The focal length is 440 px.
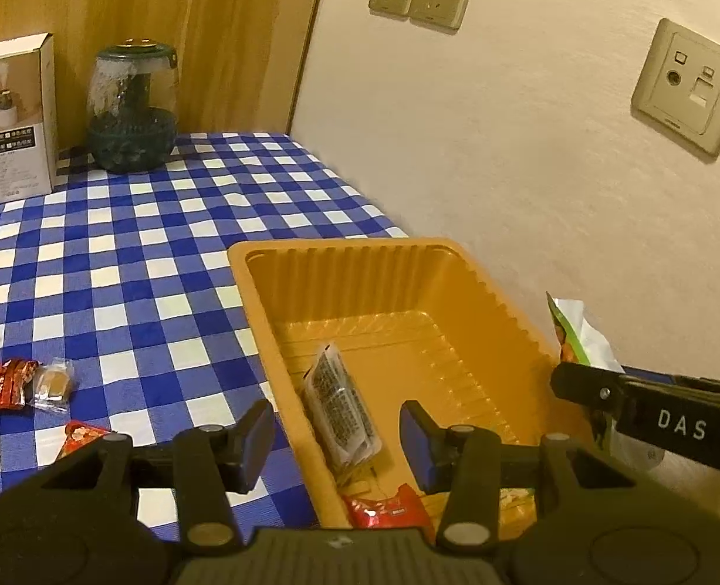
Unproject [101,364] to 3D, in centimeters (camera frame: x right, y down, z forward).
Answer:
(-18.6, 5.1, 27.3)

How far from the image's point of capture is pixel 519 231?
0.401 metres

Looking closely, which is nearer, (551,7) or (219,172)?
(551,7)

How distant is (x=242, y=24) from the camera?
1.808 ft

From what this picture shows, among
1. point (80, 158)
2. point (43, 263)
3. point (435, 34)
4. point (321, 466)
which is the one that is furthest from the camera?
point (80, 158)

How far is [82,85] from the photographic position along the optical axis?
1.539 ft

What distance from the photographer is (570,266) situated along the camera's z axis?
36.2 cm

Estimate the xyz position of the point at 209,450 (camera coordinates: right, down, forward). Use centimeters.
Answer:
(-3.2, 3.4, 8.6)

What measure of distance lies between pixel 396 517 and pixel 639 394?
5.41 inches

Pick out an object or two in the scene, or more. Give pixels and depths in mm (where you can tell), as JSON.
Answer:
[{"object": "red wrapper", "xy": [386, 510], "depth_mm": 208}, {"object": "green glass jar", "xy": [134, 108]}, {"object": "orange plastic tray", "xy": [351, 252], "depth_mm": 354}, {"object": "clear-wrapped brown sweet", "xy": [54, 384]}, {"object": "dark printed packet", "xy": [342, 407], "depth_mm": 260}]

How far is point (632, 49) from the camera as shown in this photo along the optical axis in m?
0.263

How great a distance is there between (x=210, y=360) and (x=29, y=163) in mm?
343

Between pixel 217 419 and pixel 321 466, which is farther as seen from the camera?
pixel 217 419

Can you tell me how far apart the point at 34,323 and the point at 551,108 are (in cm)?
47.7

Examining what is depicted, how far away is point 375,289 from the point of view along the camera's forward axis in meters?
0.380

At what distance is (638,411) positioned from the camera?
0.429 feet

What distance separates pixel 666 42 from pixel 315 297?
0.361m

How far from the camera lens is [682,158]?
256mm
